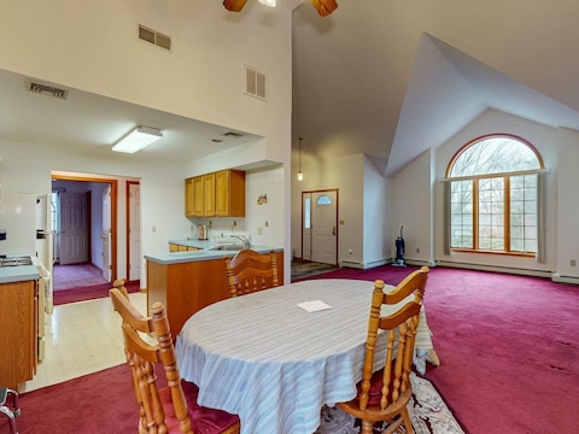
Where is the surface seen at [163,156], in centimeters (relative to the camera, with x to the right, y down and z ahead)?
(-206, -100, 501)

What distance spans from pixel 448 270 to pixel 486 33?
4.79 m

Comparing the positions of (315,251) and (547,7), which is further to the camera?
(315,251)

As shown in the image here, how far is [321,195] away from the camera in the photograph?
8.12 metres

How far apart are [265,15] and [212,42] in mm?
929

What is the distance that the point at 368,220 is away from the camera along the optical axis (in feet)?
23.8

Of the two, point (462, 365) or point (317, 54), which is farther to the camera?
point (317, 54)

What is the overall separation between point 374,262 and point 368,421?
636cm

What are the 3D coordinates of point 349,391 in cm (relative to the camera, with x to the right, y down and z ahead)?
(25, 74, 128)

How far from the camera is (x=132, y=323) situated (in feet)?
3.38

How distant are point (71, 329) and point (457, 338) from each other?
427cm

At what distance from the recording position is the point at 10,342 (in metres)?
2.07

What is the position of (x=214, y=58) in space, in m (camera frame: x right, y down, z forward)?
(-0.78, -1.65, 3.16)

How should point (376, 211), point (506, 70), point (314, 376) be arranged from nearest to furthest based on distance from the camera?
point (314, 376) → point (506, 70) → point (376, 211)

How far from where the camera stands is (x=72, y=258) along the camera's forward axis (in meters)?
8.11

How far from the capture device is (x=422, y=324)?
1929 millimetres

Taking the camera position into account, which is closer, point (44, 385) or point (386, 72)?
point (44, 385)

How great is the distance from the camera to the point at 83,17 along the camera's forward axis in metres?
2.36

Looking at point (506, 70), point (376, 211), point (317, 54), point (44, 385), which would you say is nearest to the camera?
point (44, 385)

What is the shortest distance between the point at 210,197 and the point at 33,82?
2689mm

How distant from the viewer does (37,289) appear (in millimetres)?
2453

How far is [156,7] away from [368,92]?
3.70 meters

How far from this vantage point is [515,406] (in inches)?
80.5
